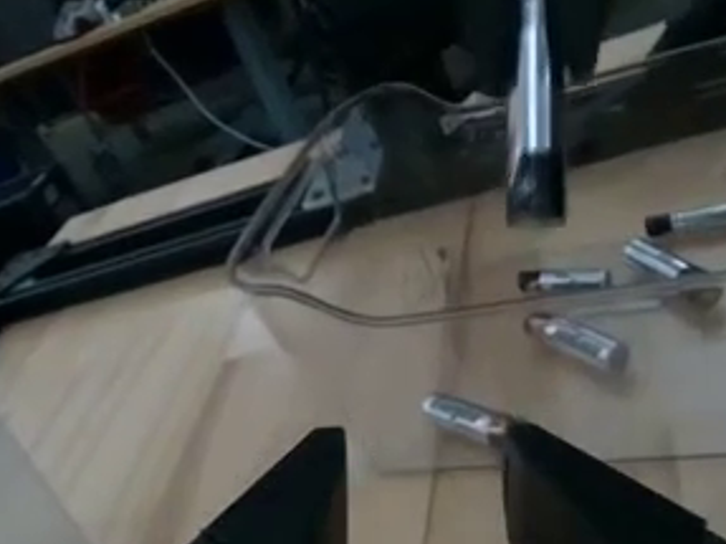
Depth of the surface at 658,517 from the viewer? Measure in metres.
0.08 metres
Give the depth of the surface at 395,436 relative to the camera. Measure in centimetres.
36 centimetres
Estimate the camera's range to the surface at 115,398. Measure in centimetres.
49 centimetres
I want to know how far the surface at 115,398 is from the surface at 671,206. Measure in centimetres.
33 centimetres
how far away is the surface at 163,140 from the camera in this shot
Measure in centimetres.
347 centimetres
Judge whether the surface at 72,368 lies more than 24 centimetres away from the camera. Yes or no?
yes
